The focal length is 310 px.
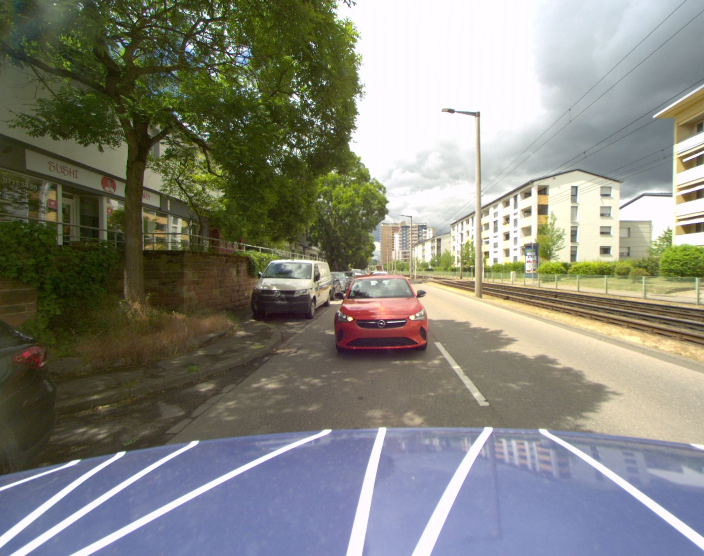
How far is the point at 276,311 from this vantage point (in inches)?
376

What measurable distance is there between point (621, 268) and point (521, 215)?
2250 centimetres

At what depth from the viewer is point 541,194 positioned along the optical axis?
39.8m

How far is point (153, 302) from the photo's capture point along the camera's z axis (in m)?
8.24

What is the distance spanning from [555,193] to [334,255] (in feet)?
101

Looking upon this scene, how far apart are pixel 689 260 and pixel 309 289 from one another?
25.1 metres

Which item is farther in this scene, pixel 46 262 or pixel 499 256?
pixel 499 256

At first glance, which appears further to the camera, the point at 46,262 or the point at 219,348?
the point at 219,348

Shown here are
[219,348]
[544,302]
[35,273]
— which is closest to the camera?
[35,273]

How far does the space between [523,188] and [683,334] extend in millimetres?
43638

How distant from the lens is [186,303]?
8.31 meters

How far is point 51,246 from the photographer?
4968mm

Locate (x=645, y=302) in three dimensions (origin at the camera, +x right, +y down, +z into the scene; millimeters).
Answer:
(13424, 1127, 13035)

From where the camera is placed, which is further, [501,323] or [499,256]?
[499,256]

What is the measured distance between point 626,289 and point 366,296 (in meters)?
19.2

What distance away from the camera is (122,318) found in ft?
20.5

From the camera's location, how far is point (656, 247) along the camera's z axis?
32817 mm

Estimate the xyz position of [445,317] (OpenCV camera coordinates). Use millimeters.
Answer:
(3045, 1245, 9785)

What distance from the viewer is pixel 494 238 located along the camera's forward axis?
54.4 metres

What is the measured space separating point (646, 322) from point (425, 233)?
38.1 metres

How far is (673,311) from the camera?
10.6 meters

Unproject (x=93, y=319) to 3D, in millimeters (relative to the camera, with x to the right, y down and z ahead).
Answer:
(-4481, 708, 6001)

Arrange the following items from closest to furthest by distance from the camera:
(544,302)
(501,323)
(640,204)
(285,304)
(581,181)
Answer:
(501,323) < (285,304) < (544,302) < (581,181) < (640,204)
